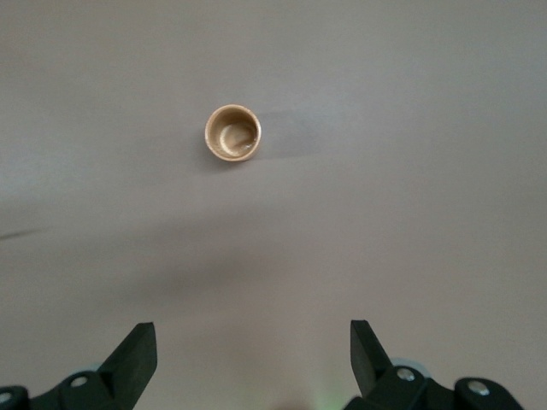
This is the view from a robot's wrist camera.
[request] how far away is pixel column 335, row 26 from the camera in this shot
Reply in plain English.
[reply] The camera is 0.572 meters from pixel column 335, row 26.
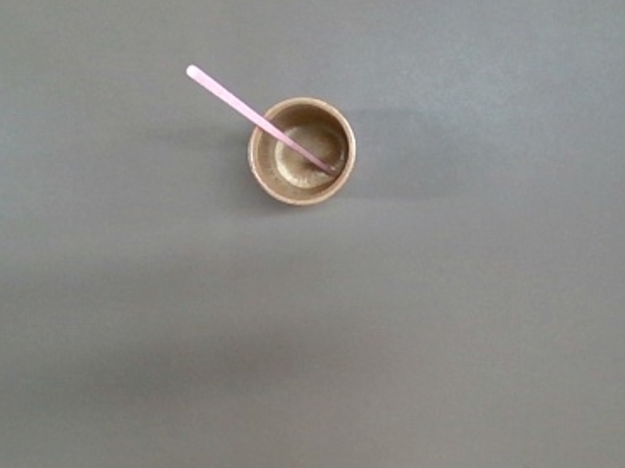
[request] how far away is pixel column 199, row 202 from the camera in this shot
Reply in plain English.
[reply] The camera is 0.629 meters from pixel column 199, row 202.
